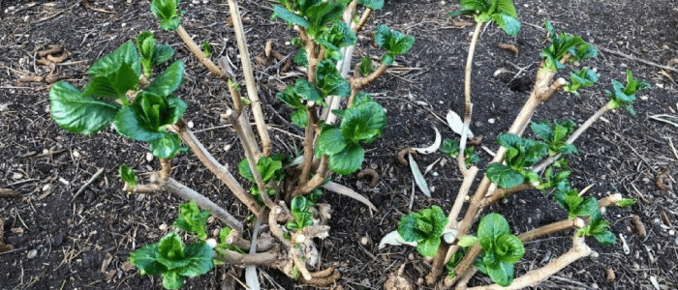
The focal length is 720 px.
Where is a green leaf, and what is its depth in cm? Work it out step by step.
Location: (79, 109)
Edge pixels: (49, 98), (111, 121)
Apparent size = sqrt((111 - 49)**2 + (121 - 98)**2) = 66 px
Physical size ~ 5.5 cm
Distance from the camera = focal length * physical size / apparent size = 720 * 5.5 / 66 = 60.0 cm
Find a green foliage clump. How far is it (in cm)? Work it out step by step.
Location: (498, 248)
Edge pixels: (492, 213), (505, 286)
Apparent size = sqrt((505 - 492)**2 + (286 - 213)**2) = 74 px
Physical size ~ 7.1 cm
Distance from the camera = focal length * physical size / apparent size = 720 * 7.1 / 74 = 69.1 cm
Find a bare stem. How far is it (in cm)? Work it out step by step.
Location: (250, 157)
Edge pixels: (231, 110), (270, 206)
Apparent size = sqrt((270 - 231)**2 + (206 - 110)**2) = 104 px
Physical size ~ 11.4 cm
Distance from the camera = focal length * physical size / apparent size = 720 * 11.4 / 104 = 78.9 cm
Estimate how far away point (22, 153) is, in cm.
99.3
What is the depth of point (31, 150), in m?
1.00
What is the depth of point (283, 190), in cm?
93.5
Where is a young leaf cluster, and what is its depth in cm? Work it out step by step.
Location: (118, 102)
Edge pixels: (49, 98), (185, 102)
Apparent size = sqrt((185 - 49)**2 + (102 - 98)**2) = 136 px
Physical size ~ 11.4 cm
Distance from the camera = focal length * physical size / apparent size = 720 * 11.4 / 136 = 60.4 cm
